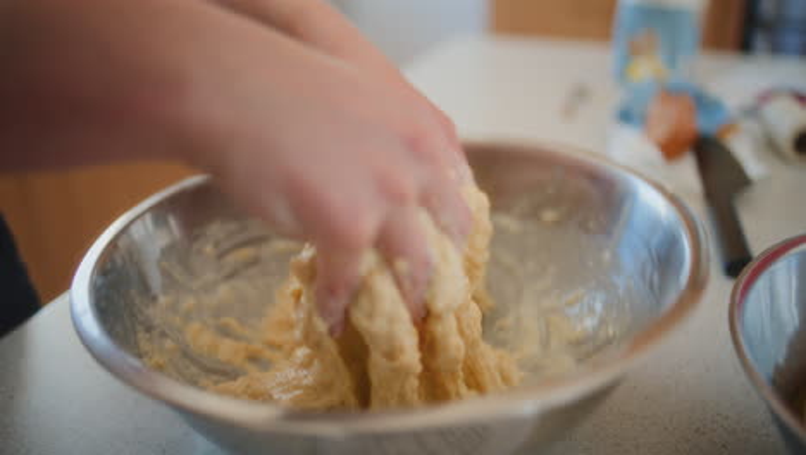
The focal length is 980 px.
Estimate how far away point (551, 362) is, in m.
0.680
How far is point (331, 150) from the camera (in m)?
0.475
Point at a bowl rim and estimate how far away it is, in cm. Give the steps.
Pixel: (395, 419)
Endpoints: (105, 367), (694, 305)
Size in pixels = sqrt((694 - 105)**2 + (367 - 305)**2) = 592 px
True size ~ 29.8 cm
Distance from the camera = focal length * true size / size in pixels = 980 * 29.8 / 592 = 49.3 cm
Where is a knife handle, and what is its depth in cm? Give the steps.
Pixel: (731, 238)
Endpoints: (722, 199), (737, 274)
Size in pixels = sqrt((737 - 722)**2 + (274 - 199)**2) = 76 px
True size ~ 6.1 cm
Distance from the camera = focal length * true size / size in pixels = 980 * 6.1 / 76 = 78.7 cm
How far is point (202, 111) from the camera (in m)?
0.462
